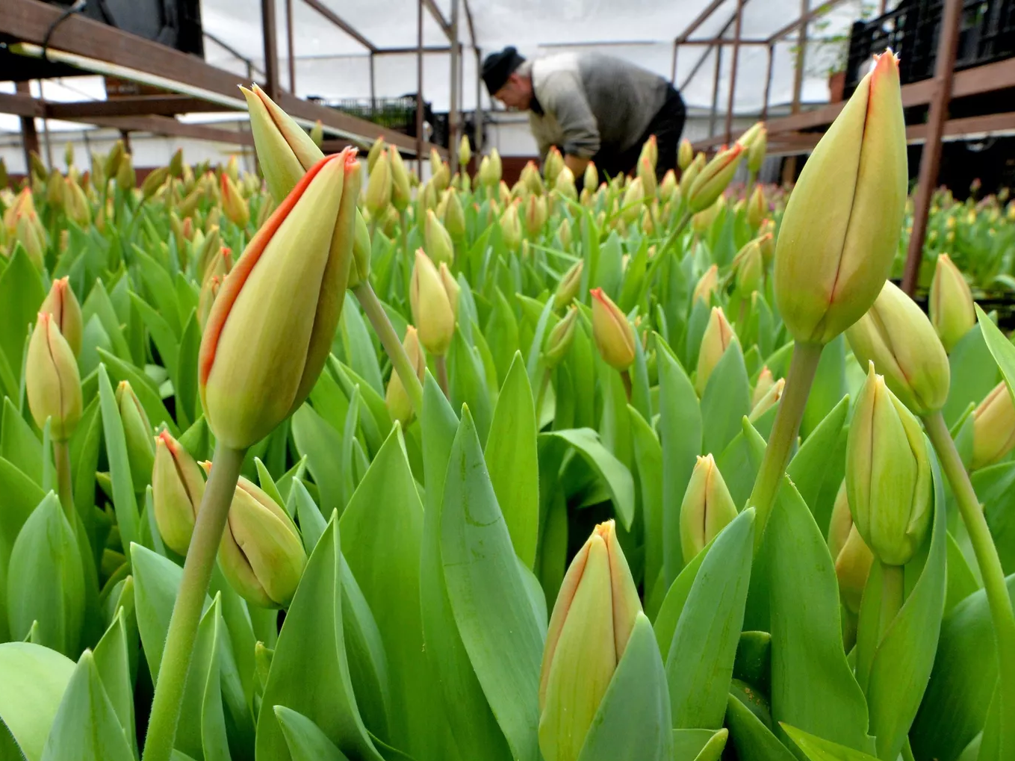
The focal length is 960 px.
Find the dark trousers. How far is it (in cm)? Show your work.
Pixel: (664, 141)
Opposite edges: (601, 178), (684, 110)
Span in pixels = √((684 − 601)² + (178 − 110)²) = 107 px
Physical span ≈ 41.3 cm
Distance = focal length × physical span ÷ span in pixels = 960 × 41.3 ÷ 107 = 370.5 cm
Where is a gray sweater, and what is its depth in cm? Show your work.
Pixel: (591, 102)
Opposite edges: (535, 99), (662, 102)
Span in pixels = √((662 − 535)² + (102 − 99)²) = 127 px
Physical span ≈ 45.1 cm
Distance = focal length × physical span ÷ span in pixels = 960 × 45.1 ÷ 127 = 340.9 cm
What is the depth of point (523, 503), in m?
0.591
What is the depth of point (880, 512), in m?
0.531
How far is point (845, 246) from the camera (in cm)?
48.9
